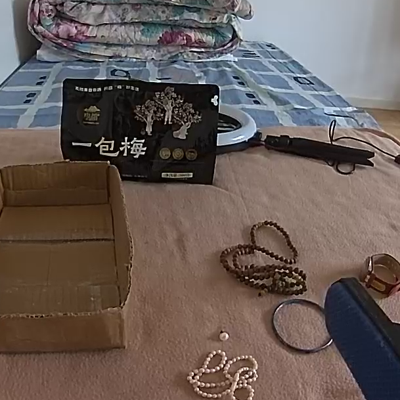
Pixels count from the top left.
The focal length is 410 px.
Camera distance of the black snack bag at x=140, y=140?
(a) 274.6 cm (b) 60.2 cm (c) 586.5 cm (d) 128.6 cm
b
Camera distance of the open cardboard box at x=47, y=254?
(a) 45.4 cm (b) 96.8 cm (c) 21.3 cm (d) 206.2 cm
a
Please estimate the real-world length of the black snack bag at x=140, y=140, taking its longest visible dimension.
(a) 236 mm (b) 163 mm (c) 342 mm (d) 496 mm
a
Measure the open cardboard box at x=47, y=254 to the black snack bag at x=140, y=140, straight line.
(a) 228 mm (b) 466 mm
a
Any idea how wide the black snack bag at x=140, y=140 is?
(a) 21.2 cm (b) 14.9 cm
b
